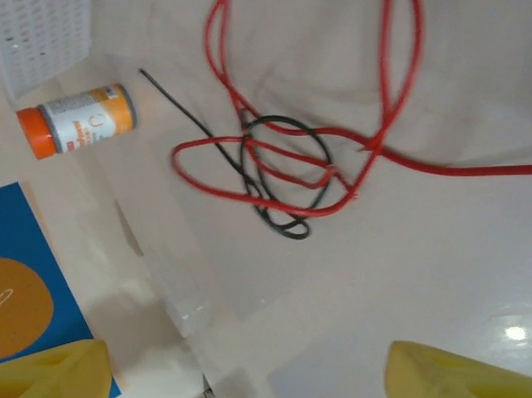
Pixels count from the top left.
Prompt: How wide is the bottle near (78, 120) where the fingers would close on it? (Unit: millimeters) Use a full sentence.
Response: The true width of the bottle near (78, 120) is 50 mm.

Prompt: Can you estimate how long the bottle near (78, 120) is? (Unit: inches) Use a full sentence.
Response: The estimated length of the bottle near (78, 120) is 4.3 in.

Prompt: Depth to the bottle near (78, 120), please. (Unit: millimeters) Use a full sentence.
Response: The z-distance from the camera to the bottle near (78, 120) is 399 mm.

